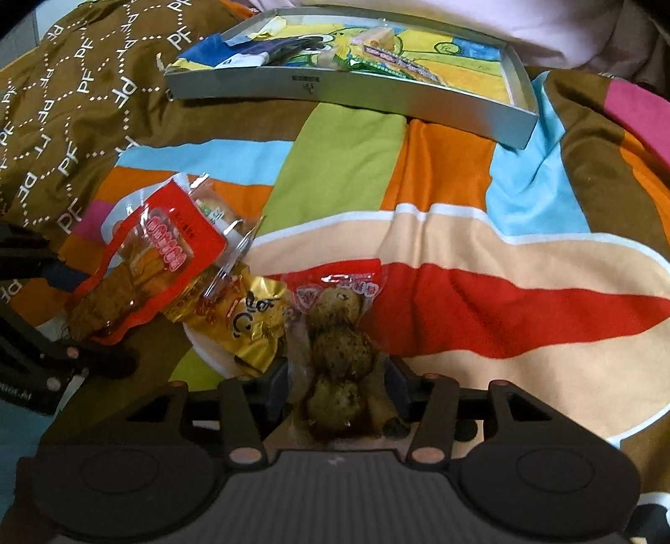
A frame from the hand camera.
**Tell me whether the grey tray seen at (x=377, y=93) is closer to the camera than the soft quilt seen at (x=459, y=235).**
no

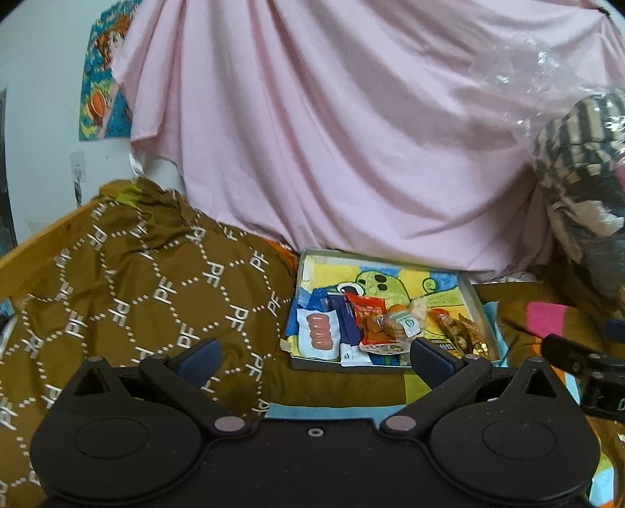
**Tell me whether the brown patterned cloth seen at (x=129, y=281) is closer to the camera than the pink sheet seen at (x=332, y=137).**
yes

